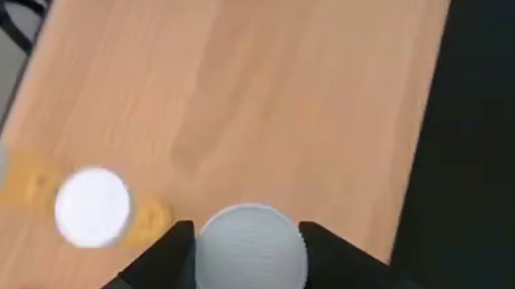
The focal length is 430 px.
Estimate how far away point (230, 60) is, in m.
0.208
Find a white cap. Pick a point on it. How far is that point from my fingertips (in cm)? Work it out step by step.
Where the fingertips would meet: pixel (250, 247), depth ≈ 11.0 cm
White cap: pixel (93, 210), depth ≈ 13.7 cm
Ahead = object depth - fingertip depth = 13.7 - 11.0 = 2.7 cm
Right of the fingertips ≈ -4.7 cm
Down from the fingertips ≈ -0.7 cm
Straight-line distance = sqrt(ahead^2 + right^2 + down^2) = sqrt(2.7^2 + (-4.7)^2 + (-0.7)^2) = 5.5 cm
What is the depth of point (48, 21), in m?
0.230
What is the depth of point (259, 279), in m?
0.098
